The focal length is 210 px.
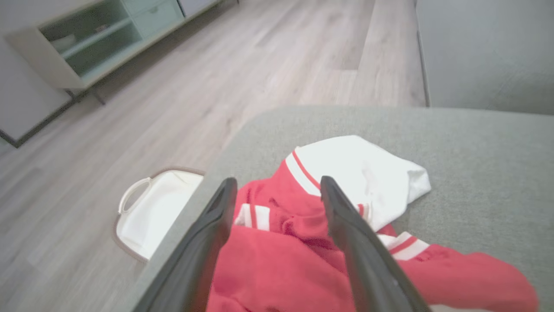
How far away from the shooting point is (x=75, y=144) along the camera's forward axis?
1.122m

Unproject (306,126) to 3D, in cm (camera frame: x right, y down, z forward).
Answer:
(4.0, -5.3, 28.6)

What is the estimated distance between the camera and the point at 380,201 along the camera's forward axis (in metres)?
0.149

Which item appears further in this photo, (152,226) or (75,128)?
(75,128)

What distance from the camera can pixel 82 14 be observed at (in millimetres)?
1275

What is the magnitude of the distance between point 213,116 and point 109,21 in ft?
3.909

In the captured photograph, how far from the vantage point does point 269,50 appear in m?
1.372

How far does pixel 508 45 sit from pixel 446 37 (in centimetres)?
27.4

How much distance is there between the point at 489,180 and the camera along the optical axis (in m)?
0.171

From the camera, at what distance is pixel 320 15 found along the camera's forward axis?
5.366 ft

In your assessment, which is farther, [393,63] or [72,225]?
[393,63]

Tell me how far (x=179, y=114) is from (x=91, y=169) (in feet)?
1.551

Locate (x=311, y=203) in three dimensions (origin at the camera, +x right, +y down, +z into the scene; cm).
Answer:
(2.3, 2.5, 13.9)

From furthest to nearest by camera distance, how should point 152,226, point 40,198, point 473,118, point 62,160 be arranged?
point 62,160
point 40,198
point 152,226
point 473,118

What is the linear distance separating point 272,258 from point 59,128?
1.831m

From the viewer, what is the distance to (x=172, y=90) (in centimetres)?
128.6

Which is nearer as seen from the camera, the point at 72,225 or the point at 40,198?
the point at 72,225

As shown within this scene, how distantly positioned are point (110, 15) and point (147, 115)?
87.4 cm

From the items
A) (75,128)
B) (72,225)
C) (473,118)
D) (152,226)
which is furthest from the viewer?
(75,128)

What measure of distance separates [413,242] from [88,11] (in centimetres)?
205.5

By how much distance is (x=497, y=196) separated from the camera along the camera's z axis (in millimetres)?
160

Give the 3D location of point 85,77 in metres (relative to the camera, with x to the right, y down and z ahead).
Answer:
(-1.204, -0.553, 1.274)

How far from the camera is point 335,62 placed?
3.651 feet
